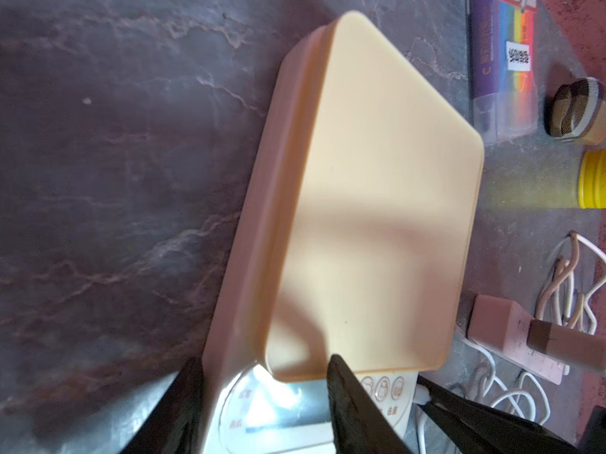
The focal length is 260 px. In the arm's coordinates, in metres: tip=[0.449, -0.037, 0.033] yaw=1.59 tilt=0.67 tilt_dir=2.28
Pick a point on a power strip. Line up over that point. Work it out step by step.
Power strip: pixel (501, 333)
Going straight down, the gripper lands at: (265, 369)
Offset right in the picture: about 0.233 m
Offset up in the picture: about -0.045 m, ignoring height (the point only appears above the landing spot because of the viewpoint)
Picture right, in the arm's axes = (cos(yaw), sin(yaw)) = (cos(1.59), sin(1.59)) = (-0.019, 1.000)
Picture up, in the arm's axes = (-sin(yaw), cos(yaw)) = (-1.000, -0.019)
Move = offset right * picture right + offset up * picture up = 0.233 * (-0.019, 1.000) + (-0.045) * (-1.000, -0.019) = (0.041, 0.234) m
Target = tip + move = (0.449, -0.037) + (0.041, 0.234) = (0.490, 0.197) m
Distance to move = sqrt(0.041^2 + 0.234^2) = 0.238 m
Lined up before the move (within 0.02 m)? 0.238 >= 0.02, so no
